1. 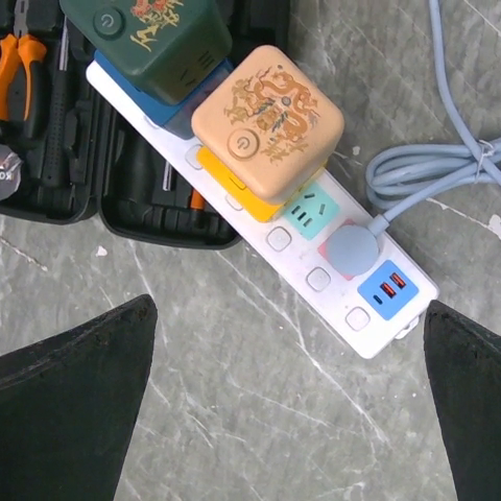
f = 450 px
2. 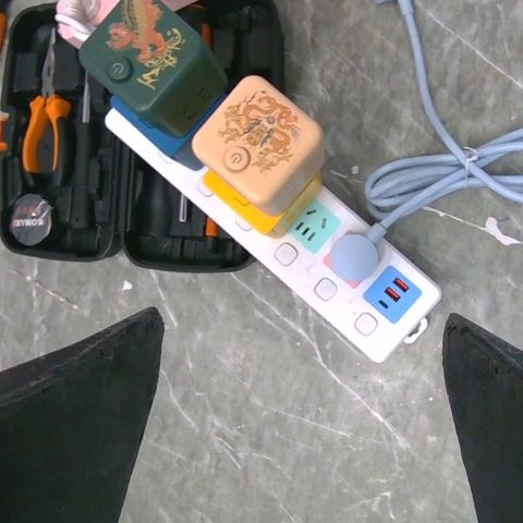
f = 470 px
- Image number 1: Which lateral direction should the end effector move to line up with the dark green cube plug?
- Left
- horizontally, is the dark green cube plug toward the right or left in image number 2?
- Left
